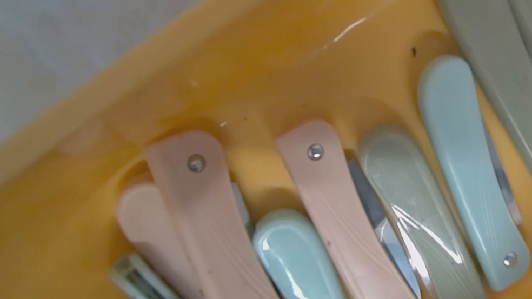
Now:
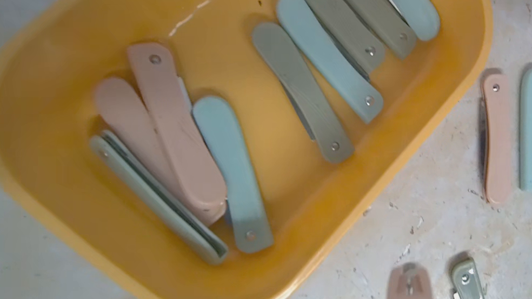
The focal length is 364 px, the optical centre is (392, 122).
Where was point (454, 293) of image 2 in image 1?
out of view
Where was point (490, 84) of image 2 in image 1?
out of view
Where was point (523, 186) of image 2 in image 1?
out of view
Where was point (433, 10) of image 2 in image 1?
out of view
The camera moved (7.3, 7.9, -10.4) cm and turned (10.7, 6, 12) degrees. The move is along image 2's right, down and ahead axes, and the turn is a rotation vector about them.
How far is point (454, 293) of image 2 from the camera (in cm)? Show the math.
In image 1: out of view, so can't triangulate
Depth by eye ≈ 28.3 cm
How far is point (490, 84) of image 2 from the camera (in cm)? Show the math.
In image 1: out of view, so can't triangulate
Depth by eye ≈ 29.3 cm
